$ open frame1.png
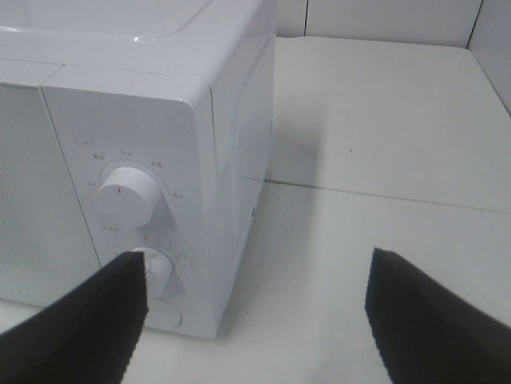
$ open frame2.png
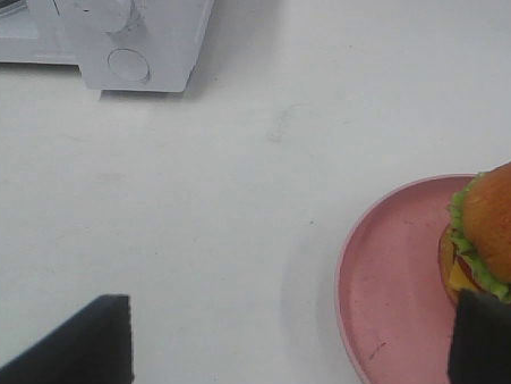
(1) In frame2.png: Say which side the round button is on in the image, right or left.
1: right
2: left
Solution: 2: left
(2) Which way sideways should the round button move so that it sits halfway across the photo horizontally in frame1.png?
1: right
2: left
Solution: 1: right
